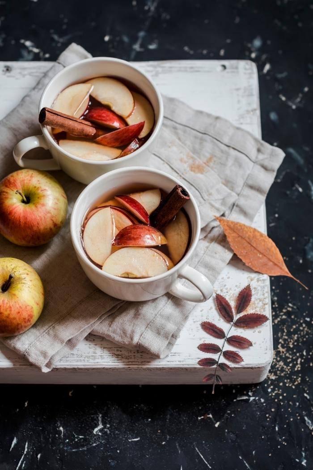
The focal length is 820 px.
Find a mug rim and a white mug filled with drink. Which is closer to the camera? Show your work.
Mug rim: pixel (125, 279), depth ≈ 63.5 cm
White mug filled with drink: pixel (96, 119), depth ≈ 71.8 cm
Depths: 63.5 < 71.8
Answer: mug rim
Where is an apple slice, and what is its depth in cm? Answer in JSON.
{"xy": [135, 263], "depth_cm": 65.6}
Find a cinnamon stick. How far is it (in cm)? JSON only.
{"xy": [68, 123], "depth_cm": 69.2}
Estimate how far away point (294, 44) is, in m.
0.933
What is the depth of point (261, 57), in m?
0.927
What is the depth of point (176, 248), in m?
0.671
